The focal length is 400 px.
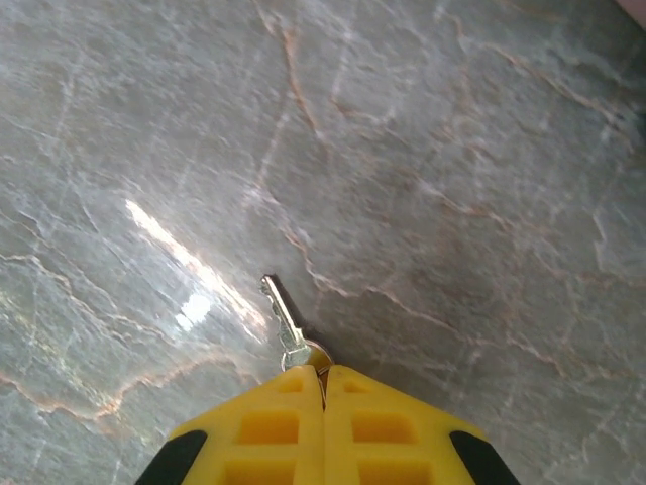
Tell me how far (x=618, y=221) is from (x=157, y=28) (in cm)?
10.9

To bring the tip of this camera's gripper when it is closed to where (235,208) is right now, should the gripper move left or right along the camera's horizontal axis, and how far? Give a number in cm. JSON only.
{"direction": "left", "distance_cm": 2.2}

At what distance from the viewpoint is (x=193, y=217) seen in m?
0.094

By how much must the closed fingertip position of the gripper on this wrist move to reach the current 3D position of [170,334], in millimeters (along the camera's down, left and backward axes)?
(-11, 40, -7)

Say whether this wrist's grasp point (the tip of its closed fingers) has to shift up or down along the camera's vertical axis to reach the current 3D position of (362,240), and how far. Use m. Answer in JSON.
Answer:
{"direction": "up", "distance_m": 0.035}

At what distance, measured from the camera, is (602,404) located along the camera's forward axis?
0.090 metres

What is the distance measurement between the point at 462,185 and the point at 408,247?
0.059 ft

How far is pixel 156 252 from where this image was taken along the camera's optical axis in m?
0.097

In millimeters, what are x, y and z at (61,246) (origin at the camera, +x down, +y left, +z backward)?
(2, 68, -100)

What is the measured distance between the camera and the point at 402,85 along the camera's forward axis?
0.084m

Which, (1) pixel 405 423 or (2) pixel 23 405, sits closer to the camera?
(1) pixel 405 423

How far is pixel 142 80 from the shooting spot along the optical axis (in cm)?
9.0

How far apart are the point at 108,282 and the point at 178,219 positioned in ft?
0.085

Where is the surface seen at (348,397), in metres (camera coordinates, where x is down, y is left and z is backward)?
(0.030, -0.004, -0.075)

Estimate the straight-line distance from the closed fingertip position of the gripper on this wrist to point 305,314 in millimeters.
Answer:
18

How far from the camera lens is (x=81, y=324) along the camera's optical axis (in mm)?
103

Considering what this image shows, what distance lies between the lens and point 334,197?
89 mm

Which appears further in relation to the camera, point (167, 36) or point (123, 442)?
point (123, 442)

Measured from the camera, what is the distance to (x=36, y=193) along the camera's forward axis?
0.098 m

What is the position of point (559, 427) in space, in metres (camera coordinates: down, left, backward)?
(0.045, -0.055, -0.092)

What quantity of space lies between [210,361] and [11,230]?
61mm

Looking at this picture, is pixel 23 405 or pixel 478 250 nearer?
pixel 478 250

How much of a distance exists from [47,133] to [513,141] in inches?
4.25

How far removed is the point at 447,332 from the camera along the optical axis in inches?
3.60

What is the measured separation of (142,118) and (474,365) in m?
0.097
